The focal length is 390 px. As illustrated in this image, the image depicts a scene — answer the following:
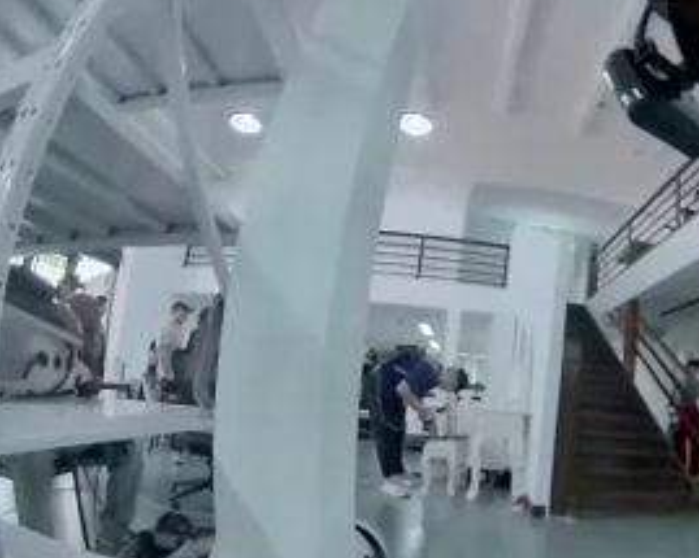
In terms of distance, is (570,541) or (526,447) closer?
(570,541)

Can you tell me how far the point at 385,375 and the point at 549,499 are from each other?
62.11 inches

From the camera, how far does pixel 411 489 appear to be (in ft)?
9.308

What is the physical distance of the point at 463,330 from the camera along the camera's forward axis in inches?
234.57

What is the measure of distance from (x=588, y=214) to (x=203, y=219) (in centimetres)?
619.4

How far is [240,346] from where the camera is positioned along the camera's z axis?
787mm

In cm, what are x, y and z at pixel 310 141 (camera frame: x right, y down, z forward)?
(-8.8, -27.7, 87.7)

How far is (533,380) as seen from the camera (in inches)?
99.03

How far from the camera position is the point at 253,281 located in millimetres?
816

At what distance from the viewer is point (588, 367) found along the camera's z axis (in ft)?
12.182

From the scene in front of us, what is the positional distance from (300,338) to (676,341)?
5606mm

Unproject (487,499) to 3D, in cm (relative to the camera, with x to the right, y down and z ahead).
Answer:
(91.6, 163.2, 250.0)

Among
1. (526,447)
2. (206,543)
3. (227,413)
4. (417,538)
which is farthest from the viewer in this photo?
(526,447)

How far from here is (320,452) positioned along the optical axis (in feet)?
2.268

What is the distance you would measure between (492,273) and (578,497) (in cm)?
424.1

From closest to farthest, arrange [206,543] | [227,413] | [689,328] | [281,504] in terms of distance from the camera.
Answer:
[281,504], [227,413], [206,543], [689,328]

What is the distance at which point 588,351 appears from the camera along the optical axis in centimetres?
401.6

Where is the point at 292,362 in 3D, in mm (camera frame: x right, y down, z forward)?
(-106, 144, 746)

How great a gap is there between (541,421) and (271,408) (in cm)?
215.3

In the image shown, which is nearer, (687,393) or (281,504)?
(281,504)

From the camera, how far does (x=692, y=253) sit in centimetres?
271.3

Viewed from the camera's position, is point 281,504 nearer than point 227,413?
Yes

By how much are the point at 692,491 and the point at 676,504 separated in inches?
9.96
